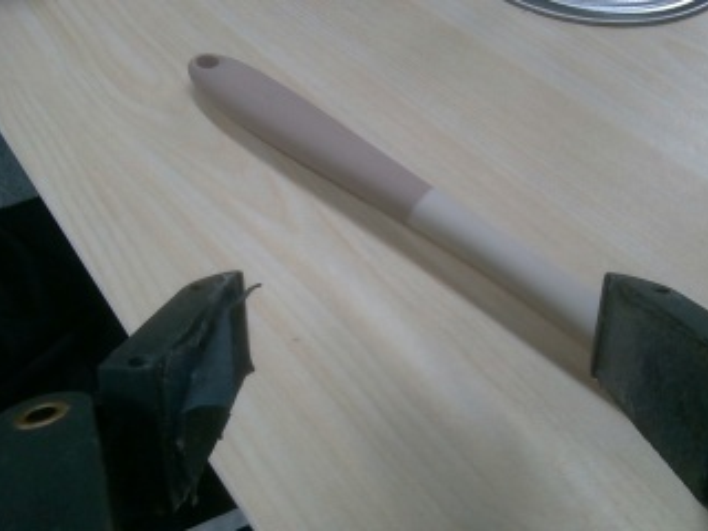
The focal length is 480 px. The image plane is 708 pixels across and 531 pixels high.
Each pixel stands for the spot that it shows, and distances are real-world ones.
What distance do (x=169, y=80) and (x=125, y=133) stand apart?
1.32 inches

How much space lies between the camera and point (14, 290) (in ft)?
0.909

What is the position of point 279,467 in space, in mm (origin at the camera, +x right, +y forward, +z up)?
(-20, 133, -56)

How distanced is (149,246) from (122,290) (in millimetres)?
18

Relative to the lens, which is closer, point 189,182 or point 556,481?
point 556,481

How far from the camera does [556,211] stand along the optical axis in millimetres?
170

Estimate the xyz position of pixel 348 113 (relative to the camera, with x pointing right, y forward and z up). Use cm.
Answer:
(-0.2, 20.0, 6.3)

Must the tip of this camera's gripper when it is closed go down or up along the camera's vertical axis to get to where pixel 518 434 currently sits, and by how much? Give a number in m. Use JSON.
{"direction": "down", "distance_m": 0.039}

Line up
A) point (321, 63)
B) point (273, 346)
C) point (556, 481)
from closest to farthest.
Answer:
point (556, 481), point (273, 346), point (321, 63)

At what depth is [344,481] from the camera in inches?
5.13

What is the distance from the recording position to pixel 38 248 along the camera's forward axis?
292mm

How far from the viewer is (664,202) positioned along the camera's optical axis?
0.556 feet

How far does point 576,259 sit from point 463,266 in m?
0.039

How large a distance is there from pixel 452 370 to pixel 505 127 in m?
0.105

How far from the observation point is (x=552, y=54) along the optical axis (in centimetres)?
21.3

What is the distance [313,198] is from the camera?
0.587 ft

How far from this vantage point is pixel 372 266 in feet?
0.536

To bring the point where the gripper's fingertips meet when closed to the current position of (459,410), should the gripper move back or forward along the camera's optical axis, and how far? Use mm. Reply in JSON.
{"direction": "forward", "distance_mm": 26}

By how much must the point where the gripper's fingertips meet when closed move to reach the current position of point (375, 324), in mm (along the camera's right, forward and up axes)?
(-7, 41, -10)

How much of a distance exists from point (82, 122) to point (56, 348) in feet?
0.421

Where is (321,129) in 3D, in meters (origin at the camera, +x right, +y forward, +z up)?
(-0.012, 0.180, 0.051)

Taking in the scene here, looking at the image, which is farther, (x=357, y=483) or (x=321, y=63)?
(x=321, y=63)

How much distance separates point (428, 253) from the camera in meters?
0.165

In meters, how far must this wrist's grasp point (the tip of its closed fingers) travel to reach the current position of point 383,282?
0.049

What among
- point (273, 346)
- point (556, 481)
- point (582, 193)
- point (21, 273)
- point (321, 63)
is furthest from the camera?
point (21, 273)

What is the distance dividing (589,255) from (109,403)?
0.150m

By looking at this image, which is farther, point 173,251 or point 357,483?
point 173,251
